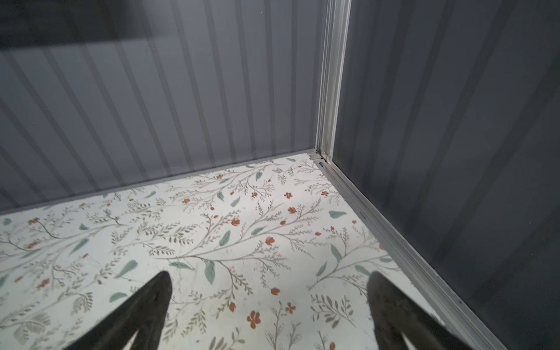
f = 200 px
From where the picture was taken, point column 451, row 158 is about 0.256m away.
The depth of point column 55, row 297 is 0.271m.
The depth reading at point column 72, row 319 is 0.249m.
